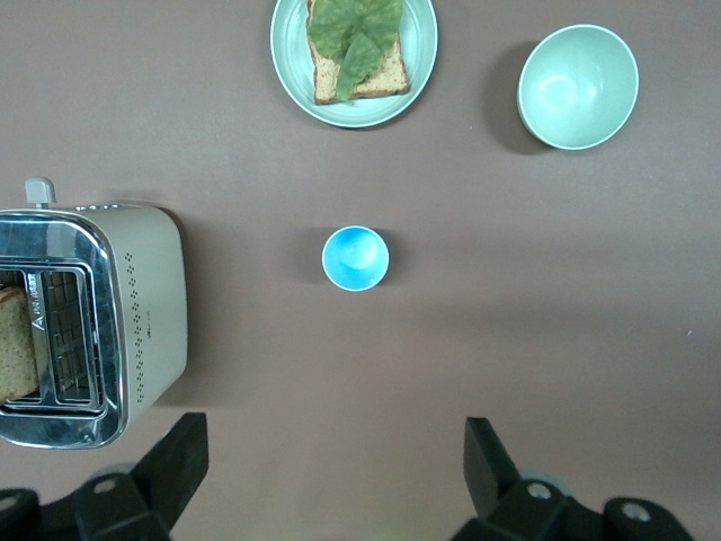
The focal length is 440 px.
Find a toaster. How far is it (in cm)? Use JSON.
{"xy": [98, 269], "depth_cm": 41.6}
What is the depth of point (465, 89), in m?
0.546
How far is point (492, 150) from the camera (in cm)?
56.0
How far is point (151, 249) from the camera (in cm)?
49.4
